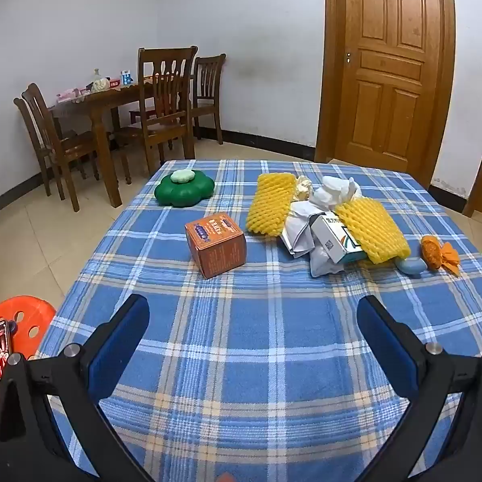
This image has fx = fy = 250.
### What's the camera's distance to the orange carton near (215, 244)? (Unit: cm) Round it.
23 cm.

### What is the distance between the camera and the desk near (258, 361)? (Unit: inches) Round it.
7 in.

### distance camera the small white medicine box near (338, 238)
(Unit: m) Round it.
0.23 m.

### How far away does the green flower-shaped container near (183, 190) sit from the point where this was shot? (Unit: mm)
353 mm.

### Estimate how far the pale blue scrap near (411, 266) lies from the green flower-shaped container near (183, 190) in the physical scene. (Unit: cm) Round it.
32 cm.

